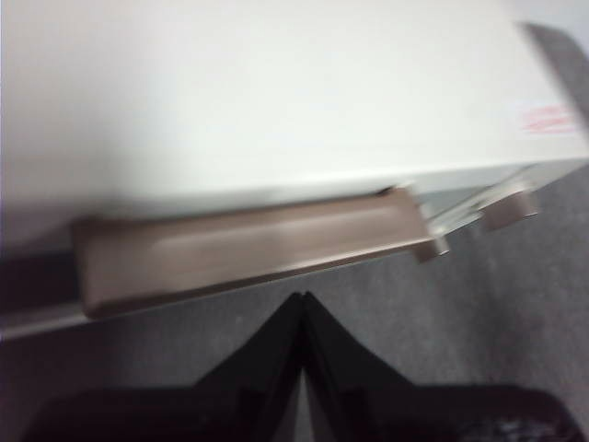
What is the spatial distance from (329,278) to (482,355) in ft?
0.593

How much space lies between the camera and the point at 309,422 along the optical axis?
0.320m

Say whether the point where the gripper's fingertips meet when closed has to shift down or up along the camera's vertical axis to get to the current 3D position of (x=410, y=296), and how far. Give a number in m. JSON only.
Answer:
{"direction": "down", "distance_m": 0.044}

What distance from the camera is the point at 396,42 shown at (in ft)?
0.690

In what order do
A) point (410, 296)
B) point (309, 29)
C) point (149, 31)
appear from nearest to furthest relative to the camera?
point (149, 31) → point (309, 29) → point (410, 296)

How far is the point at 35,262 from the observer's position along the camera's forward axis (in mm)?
146

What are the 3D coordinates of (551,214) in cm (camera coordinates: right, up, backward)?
(34.0, 1.0, -57.1)

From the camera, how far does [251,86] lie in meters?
0.160

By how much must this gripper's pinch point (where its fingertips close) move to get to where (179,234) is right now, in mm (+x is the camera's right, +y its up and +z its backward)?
(-40, 26, -10)

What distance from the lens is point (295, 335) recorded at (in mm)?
105

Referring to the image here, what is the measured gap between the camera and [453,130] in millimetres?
198

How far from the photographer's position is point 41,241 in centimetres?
13.3

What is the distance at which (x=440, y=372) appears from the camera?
1.276ft

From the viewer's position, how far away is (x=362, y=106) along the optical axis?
0.590ft

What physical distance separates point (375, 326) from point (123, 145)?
0.992 feet

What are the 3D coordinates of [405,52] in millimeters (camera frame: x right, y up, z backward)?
(52, 84, -209)

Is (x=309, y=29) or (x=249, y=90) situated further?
(x=309, y=29)

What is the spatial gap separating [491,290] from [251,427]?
45.5 centimetres

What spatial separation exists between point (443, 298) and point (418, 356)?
2.84 inches

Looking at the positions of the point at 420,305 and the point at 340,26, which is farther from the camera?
the point at 420,305

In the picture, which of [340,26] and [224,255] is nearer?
[224,255]

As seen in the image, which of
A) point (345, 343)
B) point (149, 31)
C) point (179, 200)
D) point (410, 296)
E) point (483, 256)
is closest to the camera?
point (345, 343)

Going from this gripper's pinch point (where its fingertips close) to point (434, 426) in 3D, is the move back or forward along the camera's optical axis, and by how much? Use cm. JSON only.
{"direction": "back", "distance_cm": 7.2}

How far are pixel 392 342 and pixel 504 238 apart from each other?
225 mm

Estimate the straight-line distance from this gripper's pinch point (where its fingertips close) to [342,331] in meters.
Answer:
0.024

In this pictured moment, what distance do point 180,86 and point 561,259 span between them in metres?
0.553

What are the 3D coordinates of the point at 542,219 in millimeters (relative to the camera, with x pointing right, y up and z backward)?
(319, 3, -557)
